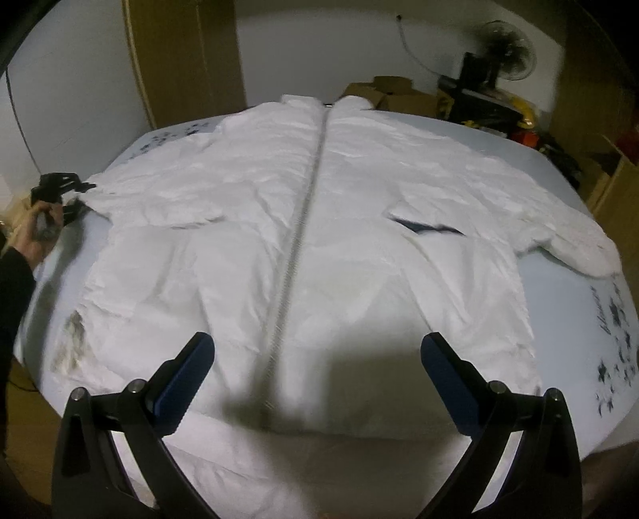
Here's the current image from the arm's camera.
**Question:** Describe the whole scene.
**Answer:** A white puffy jacket is spread out on a pale table, with two dark gripper jaws reaching in from the bottom of the view. On the left, a person's hand holds a black device near the end of one sleeve. Behind the table are a cardboard box, a fan and some clutter near a pale wall.

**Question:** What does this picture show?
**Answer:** A white padded jacket lies flat on a table in front of a pair of dark gripper jaws, while a hand at the left holds a black device by a sleeve.

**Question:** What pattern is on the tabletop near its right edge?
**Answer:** It has a dark floral or leafy pattern.

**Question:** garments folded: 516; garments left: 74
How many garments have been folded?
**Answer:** 516 garments have been folded.

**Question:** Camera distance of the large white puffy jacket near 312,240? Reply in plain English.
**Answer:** Approximately 9.4 inches.

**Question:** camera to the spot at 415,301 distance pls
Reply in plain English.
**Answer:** The spot at 415,301 sits about 7.2 inches away.

